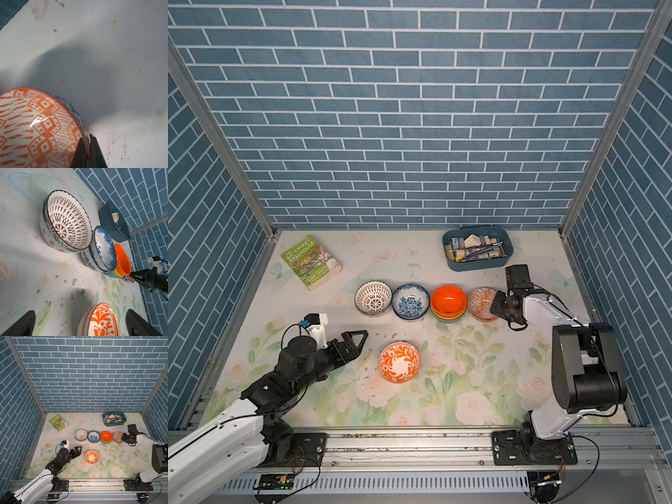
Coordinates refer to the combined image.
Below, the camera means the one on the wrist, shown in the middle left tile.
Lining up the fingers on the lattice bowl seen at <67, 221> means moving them 3.0 cm to the left and 5.8 cm up.
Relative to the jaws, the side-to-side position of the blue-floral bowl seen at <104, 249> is 8.1 cm to the right.
